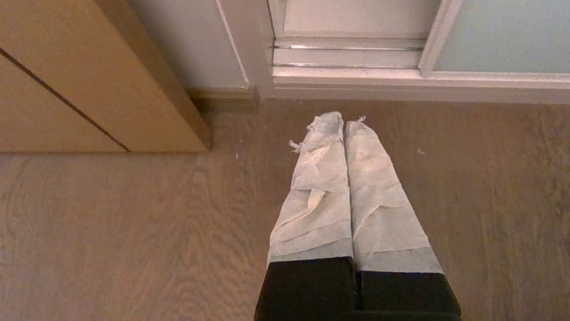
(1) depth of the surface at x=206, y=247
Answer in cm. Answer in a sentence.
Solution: The surface at x=206, y=247 lies at roughly 73.5 centimeters from the camera.
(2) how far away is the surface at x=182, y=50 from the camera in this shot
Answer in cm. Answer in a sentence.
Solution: The surface at x=182, y=50 has a depth from the camera of 64.8 centimeters.
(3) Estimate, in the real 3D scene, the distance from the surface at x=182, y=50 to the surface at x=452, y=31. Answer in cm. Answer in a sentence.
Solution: A straight line from the surface at x=182, y=50 to the surface at x=452, y=31 would be 45.2 centimeters long.
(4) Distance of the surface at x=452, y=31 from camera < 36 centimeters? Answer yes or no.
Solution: No.
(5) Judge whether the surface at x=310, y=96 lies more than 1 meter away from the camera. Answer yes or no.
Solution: No.
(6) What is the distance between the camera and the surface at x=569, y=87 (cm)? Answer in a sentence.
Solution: The surface at x=569, y=87 sits 72.7 centimeters from the camera.
